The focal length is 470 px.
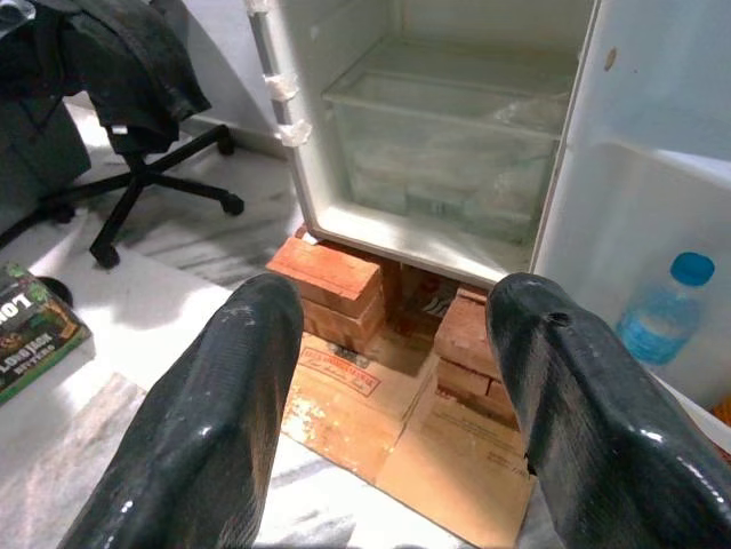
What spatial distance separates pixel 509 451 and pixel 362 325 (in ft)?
1.092

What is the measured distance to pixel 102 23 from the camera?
868mm

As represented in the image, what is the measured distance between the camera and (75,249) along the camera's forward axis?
1252mm

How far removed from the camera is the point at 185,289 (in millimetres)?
1109

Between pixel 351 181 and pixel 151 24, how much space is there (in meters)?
0.530

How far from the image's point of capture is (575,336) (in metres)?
0.069

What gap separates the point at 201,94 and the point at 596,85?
35.72 inches

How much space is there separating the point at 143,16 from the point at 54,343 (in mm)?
709

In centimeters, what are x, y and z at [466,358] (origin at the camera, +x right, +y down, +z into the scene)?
(15.8, 13.3, 73.2)

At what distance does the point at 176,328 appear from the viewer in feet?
3.399

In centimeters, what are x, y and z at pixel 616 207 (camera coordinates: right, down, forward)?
(22.3, -6.0, 41.1)

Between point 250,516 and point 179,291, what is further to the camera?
point 179,291

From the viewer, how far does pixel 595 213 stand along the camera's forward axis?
42.9cm

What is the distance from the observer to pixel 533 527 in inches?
28.03

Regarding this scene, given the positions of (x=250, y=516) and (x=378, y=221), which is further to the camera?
(x=378, y=221)

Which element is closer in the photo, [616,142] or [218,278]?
[616,142]

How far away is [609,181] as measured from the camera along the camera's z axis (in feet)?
1.270
